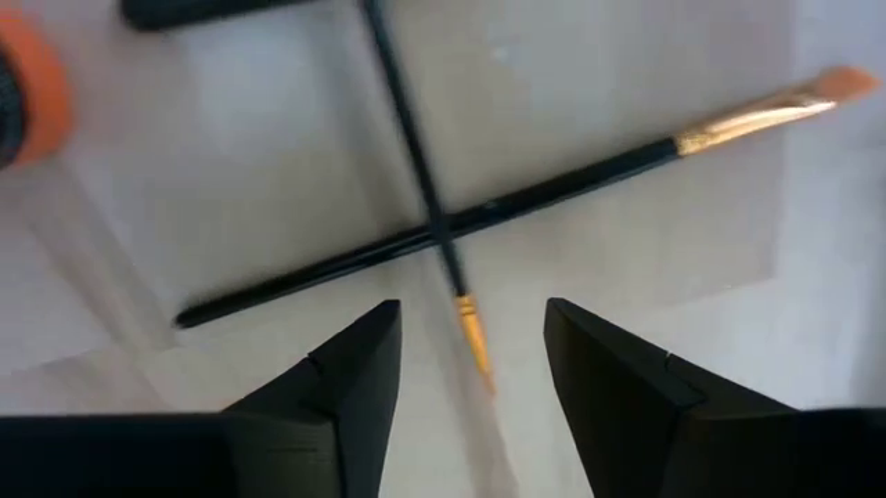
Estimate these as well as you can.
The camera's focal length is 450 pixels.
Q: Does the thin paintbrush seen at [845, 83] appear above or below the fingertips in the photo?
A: above
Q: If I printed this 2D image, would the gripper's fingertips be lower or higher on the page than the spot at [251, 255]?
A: lower
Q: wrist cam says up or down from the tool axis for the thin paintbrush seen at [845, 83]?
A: up
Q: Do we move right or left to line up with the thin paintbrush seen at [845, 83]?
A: right
